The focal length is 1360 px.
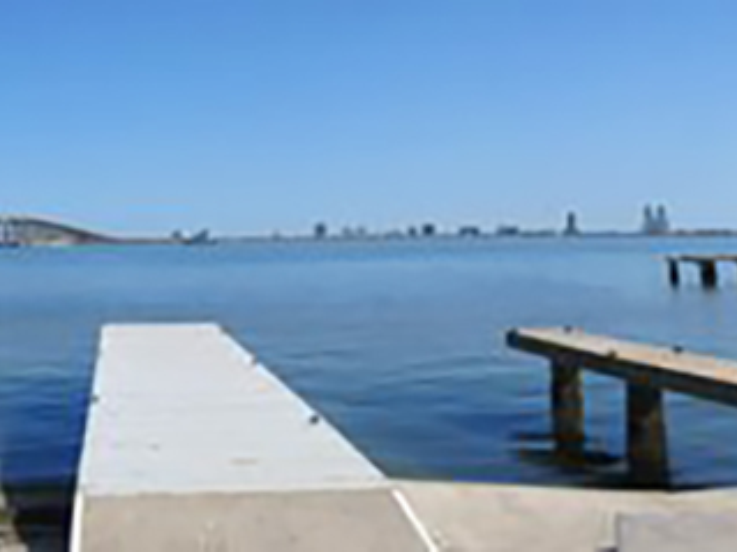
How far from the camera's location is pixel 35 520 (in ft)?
29.7

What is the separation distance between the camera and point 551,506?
6165 mm

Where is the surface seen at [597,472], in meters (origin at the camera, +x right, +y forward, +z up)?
(2.02, 11.96, -1.75)

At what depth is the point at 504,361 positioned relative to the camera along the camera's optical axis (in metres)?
21.8

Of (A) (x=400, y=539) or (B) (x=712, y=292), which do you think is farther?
(B) (x=712, y=292)

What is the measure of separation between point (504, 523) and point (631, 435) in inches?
273

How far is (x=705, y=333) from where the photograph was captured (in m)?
28.1

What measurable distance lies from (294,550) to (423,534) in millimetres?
509

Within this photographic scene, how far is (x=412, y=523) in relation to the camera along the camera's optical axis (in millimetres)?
5450

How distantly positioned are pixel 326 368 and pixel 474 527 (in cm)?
1657

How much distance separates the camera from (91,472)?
7.01m

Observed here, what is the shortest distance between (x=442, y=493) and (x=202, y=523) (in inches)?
50.5

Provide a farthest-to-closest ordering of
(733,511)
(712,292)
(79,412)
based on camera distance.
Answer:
(712,292), (79,412), (733,511)

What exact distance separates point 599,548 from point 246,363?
27.5 ft

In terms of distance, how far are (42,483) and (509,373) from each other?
986cm

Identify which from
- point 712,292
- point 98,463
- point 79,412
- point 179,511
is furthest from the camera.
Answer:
point 712,292

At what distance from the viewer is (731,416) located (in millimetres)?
14232

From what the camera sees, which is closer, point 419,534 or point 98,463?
point 419,534

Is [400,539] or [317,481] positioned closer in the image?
[400,539]

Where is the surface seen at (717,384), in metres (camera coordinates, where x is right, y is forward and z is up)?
(2.66, 10.19, -0.84)

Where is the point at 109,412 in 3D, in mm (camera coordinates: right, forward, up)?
(-1763, 9854, -946)

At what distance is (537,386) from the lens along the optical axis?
58.6ft

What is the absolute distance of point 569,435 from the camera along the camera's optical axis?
13.7 metres
